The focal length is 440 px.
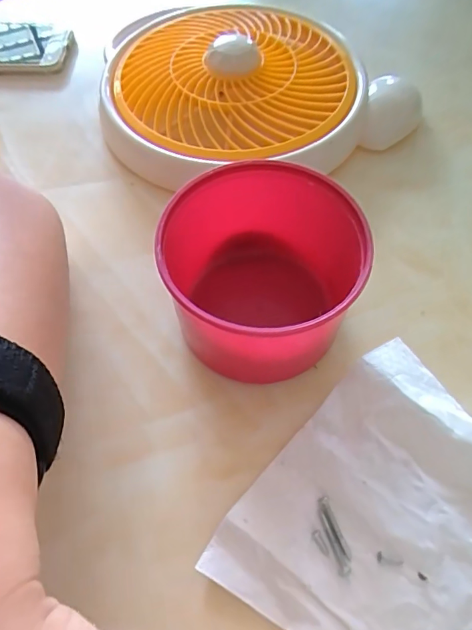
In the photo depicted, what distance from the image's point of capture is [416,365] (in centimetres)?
24.8

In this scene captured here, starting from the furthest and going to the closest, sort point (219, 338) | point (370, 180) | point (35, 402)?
1. point (370, 180)
2. point (219, 338)
3. point (35, 402)

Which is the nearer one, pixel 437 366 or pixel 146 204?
pixel 437 366

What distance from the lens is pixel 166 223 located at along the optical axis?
0.219 metres

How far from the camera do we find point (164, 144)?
0.304 metres

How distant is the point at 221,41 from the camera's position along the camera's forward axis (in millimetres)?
329

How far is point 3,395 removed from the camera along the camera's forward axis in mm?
112

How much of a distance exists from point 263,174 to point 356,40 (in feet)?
1.268

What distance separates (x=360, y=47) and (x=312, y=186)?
393 millimetres

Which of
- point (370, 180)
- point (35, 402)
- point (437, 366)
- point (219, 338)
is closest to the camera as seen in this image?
point (35, 402)

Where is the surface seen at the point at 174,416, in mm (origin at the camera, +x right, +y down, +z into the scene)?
(-34, 55, 240)

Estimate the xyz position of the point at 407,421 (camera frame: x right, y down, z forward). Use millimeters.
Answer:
(88, 55, 224)

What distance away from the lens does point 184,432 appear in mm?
235

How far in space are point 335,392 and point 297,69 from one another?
0.242 m

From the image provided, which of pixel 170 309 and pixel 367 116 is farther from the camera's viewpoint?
pixel 367 116

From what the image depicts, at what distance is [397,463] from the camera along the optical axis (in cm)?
22.2

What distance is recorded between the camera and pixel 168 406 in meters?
0.243

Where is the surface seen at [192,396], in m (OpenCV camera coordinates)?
(-0.024, 0.046, 0.245)

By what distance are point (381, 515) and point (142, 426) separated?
0.423ft

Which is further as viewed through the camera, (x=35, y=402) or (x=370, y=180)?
(x=370, y=180)

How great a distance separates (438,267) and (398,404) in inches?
4.08

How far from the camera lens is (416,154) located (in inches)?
12.97

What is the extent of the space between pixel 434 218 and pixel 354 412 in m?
0.154
